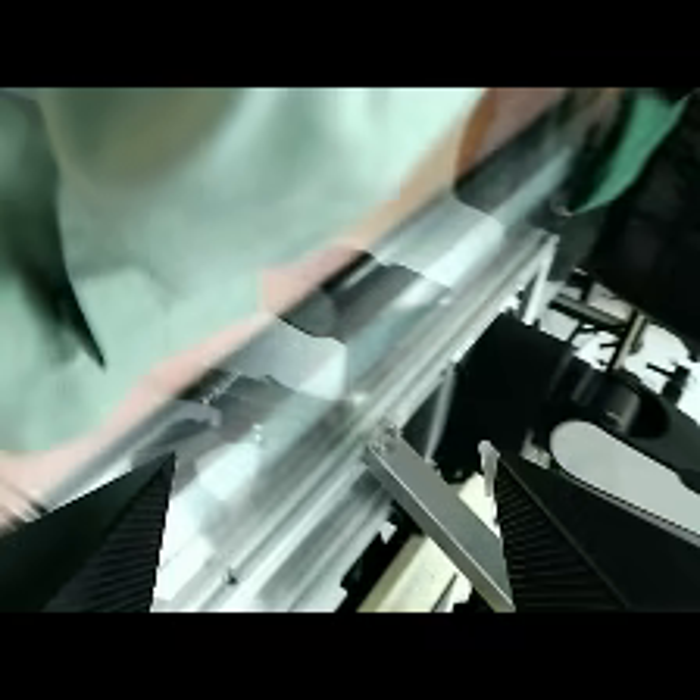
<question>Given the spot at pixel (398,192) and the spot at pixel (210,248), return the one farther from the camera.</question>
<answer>spot at pixel (398,192)</answer>
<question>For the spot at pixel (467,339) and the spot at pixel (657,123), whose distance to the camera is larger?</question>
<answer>spot at pixel (657,123)</answer>
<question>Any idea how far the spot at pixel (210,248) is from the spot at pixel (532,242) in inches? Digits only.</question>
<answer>19.4</answer>
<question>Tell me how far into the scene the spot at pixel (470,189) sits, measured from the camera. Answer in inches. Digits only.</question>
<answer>21.5</answer>
